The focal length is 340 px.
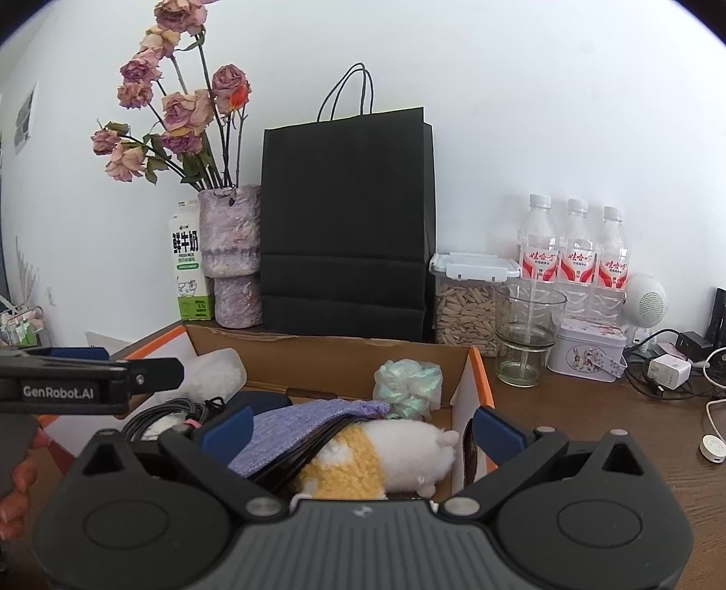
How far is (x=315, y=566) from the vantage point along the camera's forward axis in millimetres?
41

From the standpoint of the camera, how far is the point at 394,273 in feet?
1.44

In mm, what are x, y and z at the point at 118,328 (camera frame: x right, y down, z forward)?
(-800, 4, 884)

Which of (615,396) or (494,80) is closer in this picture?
(615,396)

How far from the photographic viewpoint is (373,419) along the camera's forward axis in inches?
9.36

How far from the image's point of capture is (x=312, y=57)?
46.1cm

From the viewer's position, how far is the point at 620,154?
37.0 cm

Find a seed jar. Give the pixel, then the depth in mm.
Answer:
(467,309), 427 mm

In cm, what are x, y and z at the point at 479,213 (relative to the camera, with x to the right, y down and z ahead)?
(18.0, -17.8, 48.5)

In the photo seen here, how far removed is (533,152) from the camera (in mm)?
423

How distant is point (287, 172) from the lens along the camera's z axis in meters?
0.45

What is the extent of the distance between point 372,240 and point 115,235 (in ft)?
2.68

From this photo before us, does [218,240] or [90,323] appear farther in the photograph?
[90,323]

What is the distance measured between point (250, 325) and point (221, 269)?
11.3 centimetres

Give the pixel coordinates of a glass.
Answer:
(526, 336)

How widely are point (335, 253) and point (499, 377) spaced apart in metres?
0.27

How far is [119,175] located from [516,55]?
673 mm

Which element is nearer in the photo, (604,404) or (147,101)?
(604,404)

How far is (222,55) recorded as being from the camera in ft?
1.62
